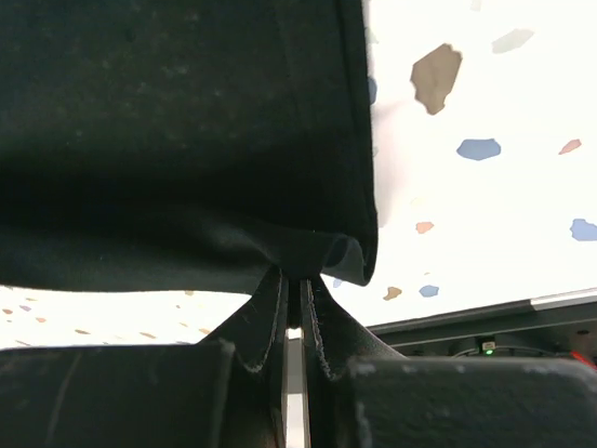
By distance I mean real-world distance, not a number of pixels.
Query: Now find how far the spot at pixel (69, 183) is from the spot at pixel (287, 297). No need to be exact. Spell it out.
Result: Fifteen centimetres.
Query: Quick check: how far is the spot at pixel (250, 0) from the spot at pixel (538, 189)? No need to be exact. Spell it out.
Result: Thirteen centimetres.
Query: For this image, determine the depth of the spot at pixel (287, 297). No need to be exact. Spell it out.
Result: Eleven centimetres.
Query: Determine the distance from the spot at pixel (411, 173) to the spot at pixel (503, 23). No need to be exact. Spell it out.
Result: Seven centimetres.
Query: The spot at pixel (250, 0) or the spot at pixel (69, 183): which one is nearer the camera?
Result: The spot at pixel (250, 0).
